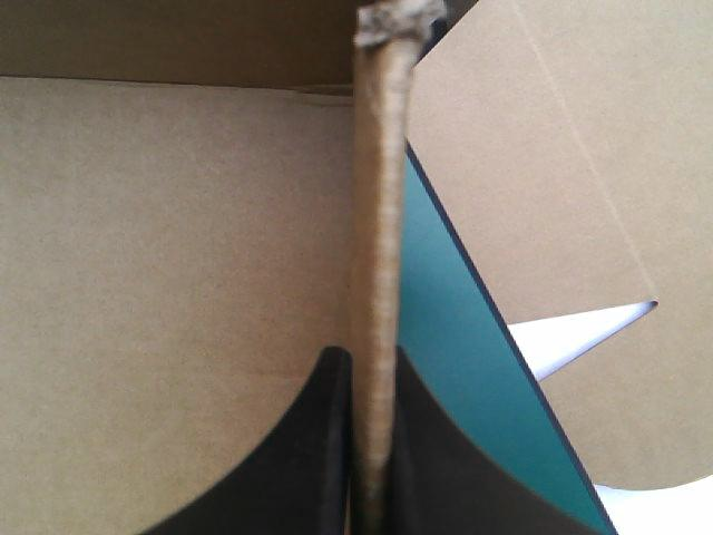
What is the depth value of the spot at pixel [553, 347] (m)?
0.278 metres
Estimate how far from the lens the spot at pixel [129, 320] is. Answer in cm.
19.3 centimetres
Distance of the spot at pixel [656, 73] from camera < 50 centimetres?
yes
